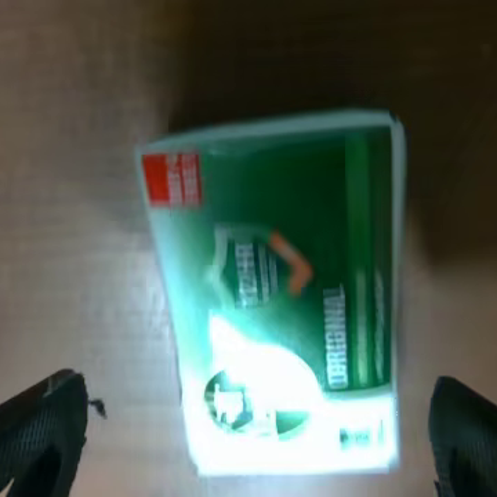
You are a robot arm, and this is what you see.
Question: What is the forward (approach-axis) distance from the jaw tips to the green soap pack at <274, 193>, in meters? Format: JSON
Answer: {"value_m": 0.013}

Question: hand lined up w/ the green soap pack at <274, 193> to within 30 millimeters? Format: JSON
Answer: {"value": false}

